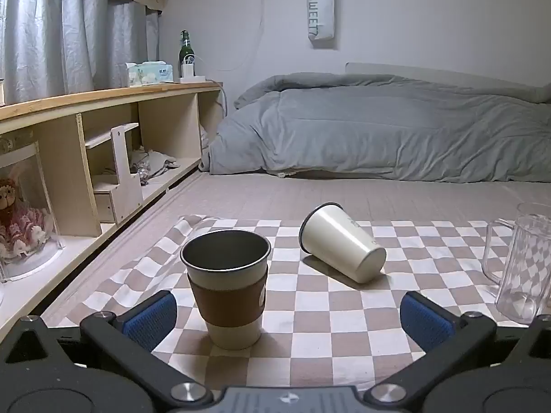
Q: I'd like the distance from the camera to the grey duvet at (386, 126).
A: 114.7 centimeters.
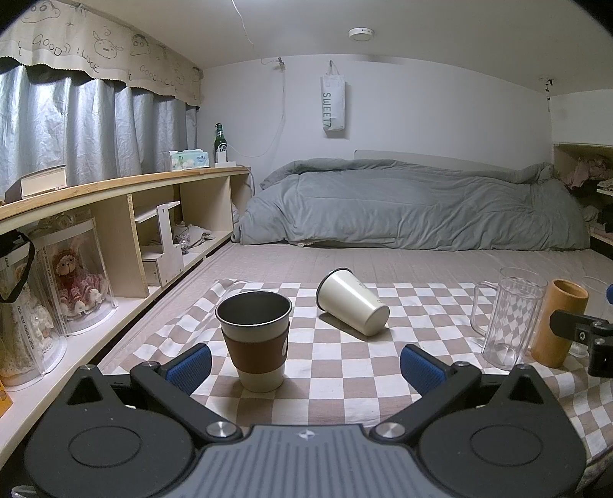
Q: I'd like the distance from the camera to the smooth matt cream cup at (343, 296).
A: 44.0 centimeters.
